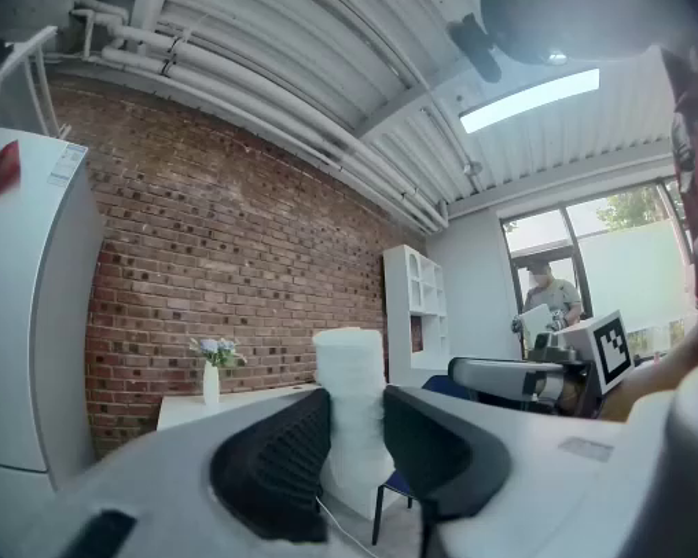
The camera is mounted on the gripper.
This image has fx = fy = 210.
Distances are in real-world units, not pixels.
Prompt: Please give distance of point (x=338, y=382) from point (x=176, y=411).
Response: 988 mm

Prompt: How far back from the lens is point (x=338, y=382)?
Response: 101 mm

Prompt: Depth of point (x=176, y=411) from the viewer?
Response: 605 mm

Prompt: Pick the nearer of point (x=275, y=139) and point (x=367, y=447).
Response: point (x=367, y=447)

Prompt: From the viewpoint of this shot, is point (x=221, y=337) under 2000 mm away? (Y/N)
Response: Y

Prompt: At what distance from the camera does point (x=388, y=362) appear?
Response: 1863 mm

